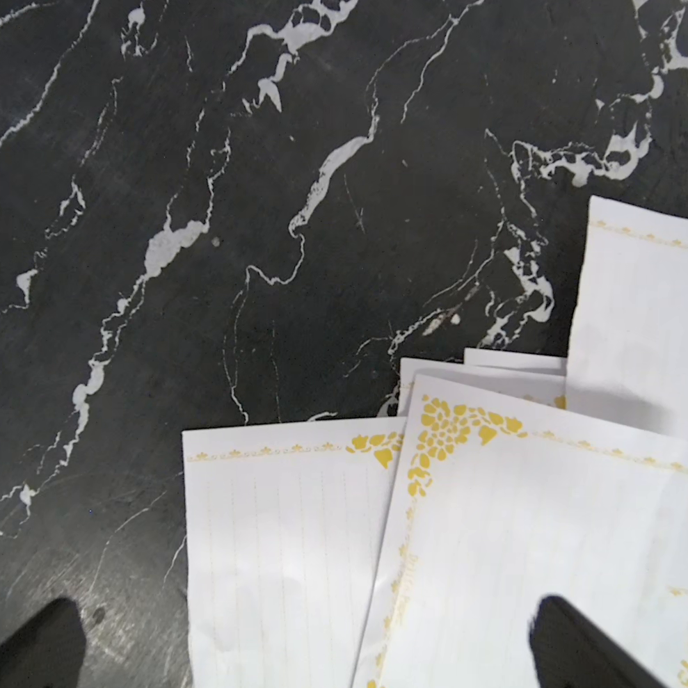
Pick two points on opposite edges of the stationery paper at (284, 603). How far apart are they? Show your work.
True size ≈ 6.5 cm
Edges: (189, 606), (369, 601)
Apparent size = √((369 - 189)² + (606 - 601)²) = 180 px
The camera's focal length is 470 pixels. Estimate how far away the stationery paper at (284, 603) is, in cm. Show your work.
Depth = focal length · true size / apparent size = 470 · 6.5 / 180 = 17.0 cm
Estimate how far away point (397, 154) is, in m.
0.186
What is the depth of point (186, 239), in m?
0.176
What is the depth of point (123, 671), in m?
0.164
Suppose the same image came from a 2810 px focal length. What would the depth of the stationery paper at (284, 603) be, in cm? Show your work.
Depth = focal length · true size / apparent size = 2810 · 6.5 / 180 = 101.5 cm
